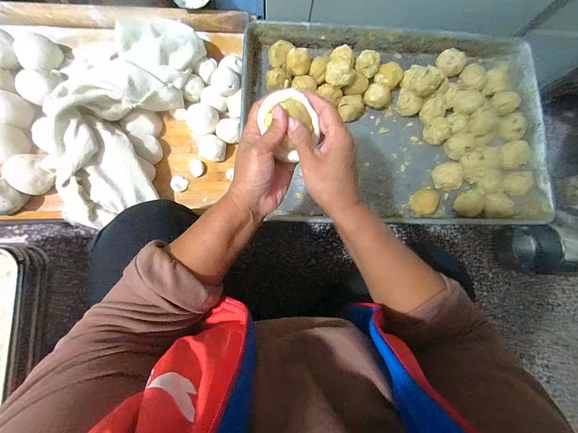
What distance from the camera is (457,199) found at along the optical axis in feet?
1.556

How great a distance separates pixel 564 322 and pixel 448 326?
0.875 metres

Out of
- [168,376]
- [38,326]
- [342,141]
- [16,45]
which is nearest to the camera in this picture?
[168,376]

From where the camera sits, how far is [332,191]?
0.864 feet

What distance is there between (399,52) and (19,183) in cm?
76.4

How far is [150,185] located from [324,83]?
387mm

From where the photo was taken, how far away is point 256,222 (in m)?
0.303

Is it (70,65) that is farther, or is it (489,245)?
(489,245)

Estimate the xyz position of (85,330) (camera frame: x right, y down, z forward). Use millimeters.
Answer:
(-185, 104, 225)

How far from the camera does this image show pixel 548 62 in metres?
0.689

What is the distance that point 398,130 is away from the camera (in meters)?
0.518

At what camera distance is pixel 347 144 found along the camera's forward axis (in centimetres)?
26.0

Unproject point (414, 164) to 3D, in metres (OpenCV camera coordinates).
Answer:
(0.257, -0.107, 0.505)

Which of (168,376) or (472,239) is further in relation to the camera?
(472,239)

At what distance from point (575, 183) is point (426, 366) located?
18.88 inches

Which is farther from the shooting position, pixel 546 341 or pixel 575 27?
pixel 546 341

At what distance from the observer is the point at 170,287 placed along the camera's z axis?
0.811 feet

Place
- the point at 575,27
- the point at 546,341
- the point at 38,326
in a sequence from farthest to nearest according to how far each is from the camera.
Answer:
1. the point at 546,341
2. the point at 575,27
3. the point at 38,326

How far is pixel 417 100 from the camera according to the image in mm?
492

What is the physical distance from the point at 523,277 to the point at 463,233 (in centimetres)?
22.5

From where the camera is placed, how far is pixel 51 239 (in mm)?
665

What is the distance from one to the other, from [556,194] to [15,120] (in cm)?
101.0

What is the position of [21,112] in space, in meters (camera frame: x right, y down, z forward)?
(-0.486, -0.190, 0.449)
